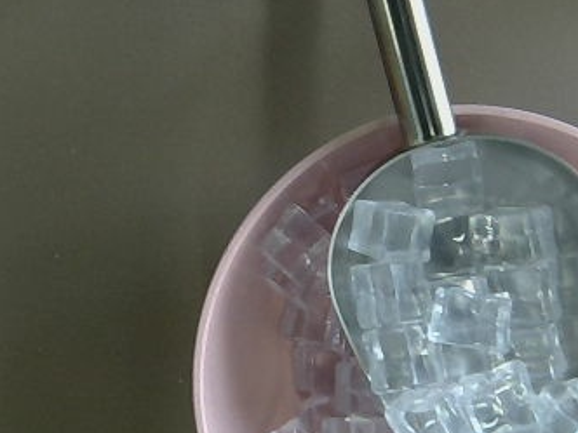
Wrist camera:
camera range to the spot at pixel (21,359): 14.7 inches.
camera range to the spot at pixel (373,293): 11.7 inches.
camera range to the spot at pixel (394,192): 11.5 inches.
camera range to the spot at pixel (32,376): 14.7 inches.
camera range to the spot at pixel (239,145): 15.3 inches.
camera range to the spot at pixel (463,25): 15.7 inches.
